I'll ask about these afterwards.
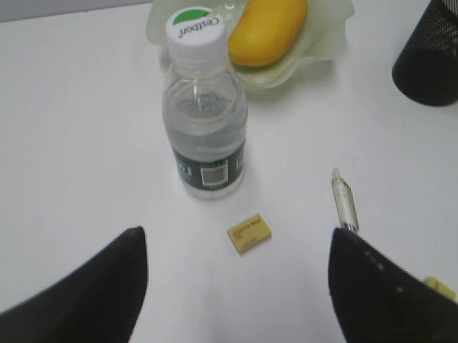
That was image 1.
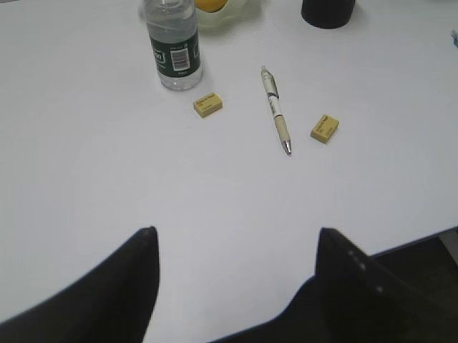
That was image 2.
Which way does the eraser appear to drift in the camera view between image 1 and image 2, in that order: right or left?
right
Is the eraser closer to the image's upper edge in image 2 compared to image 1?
yes
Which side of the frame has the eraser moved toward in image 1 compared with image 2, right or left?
left
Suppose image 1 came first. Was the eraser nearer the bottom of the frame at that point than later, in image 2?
yes
